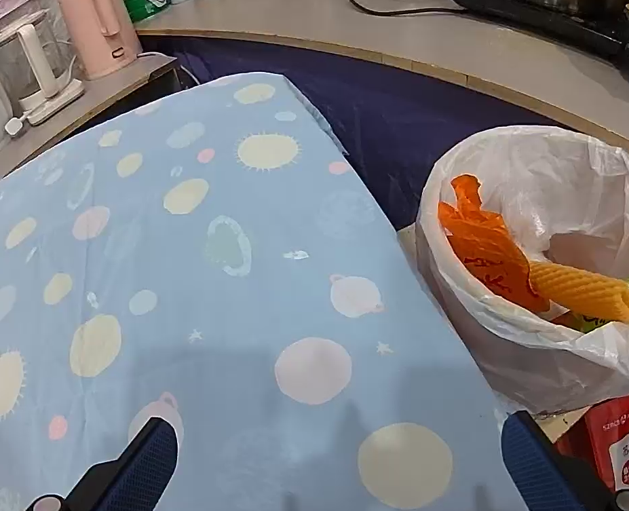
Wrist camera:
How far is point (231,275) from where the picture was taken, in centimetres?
31.4 centimetres or so.

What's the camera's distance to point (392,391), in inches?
Depth: 9.5 inches.

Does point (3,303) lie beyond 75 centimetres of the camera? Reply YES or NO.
NO

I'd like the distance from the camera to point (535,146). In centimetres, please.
Estimated at 36.1 centimetres.

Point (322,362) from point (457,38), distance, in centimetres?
About 47.1 centimetres apart.

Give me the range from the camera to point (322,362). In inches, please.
Somewhere near 10.2 inches.

